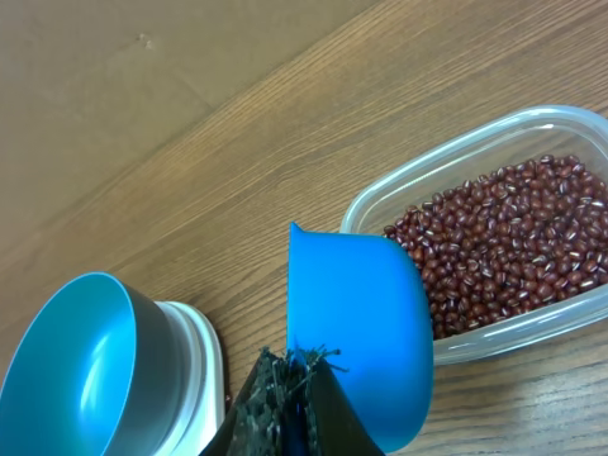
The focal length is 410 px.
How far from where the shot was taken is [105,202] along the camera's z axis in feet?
1.931

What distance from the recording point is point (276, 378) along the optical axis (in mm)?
78

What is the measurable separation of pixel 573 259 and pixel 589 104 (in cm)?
14.2

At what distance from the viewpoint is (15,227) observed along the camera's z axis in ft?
2.190

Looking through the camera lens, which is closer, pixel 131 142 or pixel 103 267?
pixel 103 267

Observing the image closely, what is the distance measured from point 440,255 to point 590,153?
0.311 ft

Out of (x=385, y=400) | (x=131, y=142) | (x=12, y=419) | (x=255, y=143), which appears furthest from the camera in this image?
(x=131, y=142)

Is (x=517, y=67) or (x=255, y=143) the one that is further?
(x=255, y=143)

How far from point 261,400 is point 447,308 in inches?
7.22

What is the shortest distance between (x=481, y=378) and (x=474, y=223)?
0.312ft

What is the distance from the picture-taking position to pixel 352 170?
371 millimetres

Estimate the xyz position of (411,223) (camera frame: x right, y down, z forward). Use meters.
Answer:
(0.069, -0.003, 0.265)

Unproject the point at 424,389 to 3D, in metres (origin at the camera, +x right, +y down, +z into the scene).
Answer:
(0.033, 0.044, 0.111)

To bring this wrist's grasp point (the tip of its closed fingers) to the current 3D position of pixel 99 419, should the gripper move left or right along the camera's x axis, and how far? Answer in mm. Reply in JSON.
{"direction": "left", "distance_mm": 177}

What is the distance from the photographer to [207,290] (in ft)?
1.332

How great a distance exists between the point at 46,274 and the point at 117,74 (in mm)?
316

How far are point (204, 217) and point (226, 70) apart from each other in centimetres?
18.3

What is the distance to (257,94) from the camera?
0.497 meters

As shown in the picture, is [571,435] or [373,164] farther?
[373,164]

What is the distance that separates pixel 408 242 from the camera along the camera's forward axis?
0.261m

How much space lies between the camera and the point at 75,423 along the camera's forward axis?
355 mm

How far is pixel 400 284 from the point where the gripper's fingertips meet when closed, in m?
0.043

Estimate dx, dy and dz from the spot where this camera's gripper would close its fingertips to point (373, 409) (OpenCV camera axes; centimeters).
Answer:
(1.8, 1.2, 1.0)

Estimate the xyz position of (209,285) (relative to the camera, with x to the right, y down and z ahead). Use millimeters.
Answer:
(-93, 57, 407)

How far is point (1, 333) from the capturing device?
1.942ft

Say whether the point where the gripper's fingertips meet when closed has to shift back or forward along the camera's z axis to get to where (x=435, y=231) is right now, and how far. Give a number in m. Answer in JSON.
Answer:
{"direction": "forward", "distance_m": 0.157}

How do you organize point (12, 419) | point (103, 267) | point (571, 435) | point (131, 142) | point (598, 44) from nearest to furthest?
point (571, 435) → point (598, 44) → point (12, 419) → point (103, 267) → point (131, 142)
